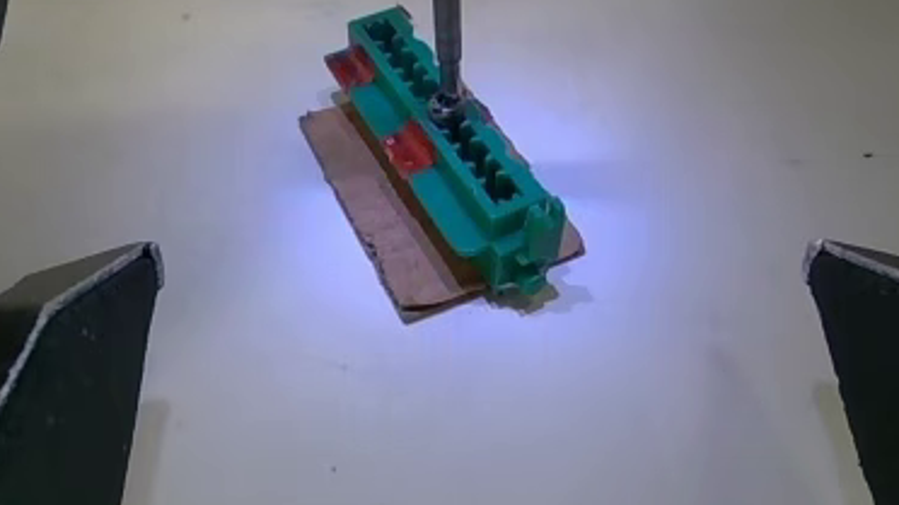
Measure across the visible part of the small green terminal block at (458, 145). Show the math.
True span ≈ 1.3 cm
Edge pixels: (409, 186), (488, 122)
Span in the image = √((488 - 409)² + (186 - 122)²) = 102 px
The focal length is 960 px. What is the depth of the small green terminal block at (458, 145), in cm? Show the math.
Depth = focal length · true span / span in the image = 960 · 1.3 / 102 = 12.2 cm
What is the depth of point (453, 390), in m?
0.110
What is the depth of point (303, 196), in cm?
13.3
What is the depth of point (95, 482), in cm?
8.2
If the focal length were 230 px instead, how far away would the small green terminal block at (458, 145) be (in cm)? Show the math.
Depth = focal length · true span / span in the image = 230 · 1.3 / 102 = 2.9 cm
